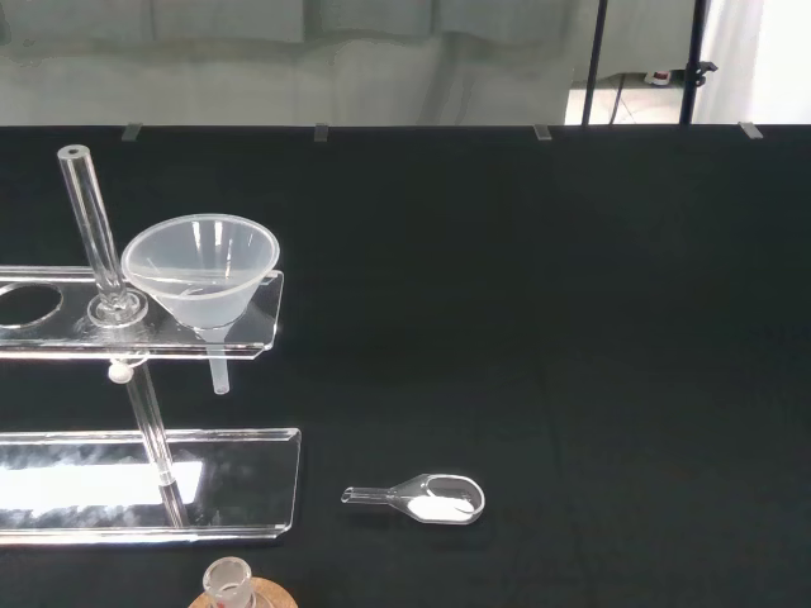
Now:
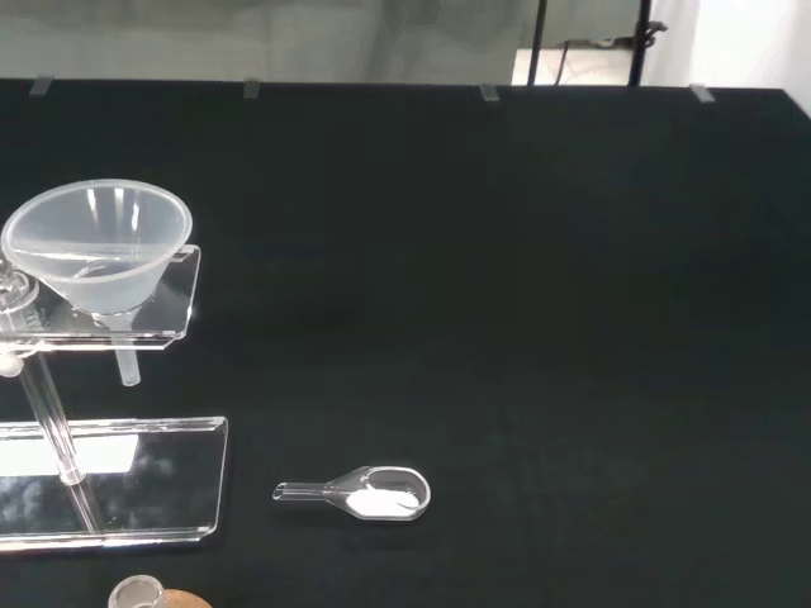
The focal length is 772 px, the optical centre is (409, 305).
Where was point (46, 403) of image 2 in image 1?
[147, 411]
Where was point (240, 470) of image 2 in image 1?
[311, 476]
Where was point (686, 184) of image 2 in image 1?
[733, 217]
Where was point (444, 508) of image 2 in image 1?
[497, 514]
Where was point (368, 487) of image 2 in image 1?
[428, 492]
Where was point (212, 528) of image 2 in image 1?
[287, 526]
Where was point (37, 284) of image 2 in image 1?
[147, 303]
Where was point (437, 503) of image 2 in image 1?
[491, 509]
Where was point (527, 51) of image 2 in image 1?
[581, 90]
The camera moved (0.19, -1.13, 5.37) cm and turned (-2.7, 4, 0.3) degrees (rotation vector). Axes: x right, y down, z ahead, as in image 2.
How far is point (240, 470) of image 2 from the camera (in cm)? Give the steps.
Match in image 1: (311, 476)
Lens distortion: small
With the camera's turn undone = (311, 476) rotated by (2.7, -4, -0.3) degrees = (258, 441)
Shift in y = 441 - 470 = -29 px
Pixels from centre = 441 - 305 = 136 px
Depth = (focal length * move down - pixels from centre * move ahead) / shift = (772 * (-1.13) - 136 * 5.37) / (-29) = (-872.36 - 730.32) / (-29) = -1602.68 / (-29) = 55.3 cm
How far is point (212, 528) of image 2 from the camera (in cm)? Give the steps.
Match in image 1: (287, 526)
Lens distortion: small
With the camera's turn undone = (287, 526) rotated by (2.7, -4, -0.3) degrees = (234, 491)
Shift in y = 491 - 528 = -37 px
Pixels from centre = 491 - 305 = 186 px
Depth = (focal length * move down - pixels from centre * move ahead) / shift = (772 * (-1.13) - 186 * 5.37) / (-37) = (-872.36 - 998.82) / (-37) = -1871.18 / (-37) = 50.6 cm
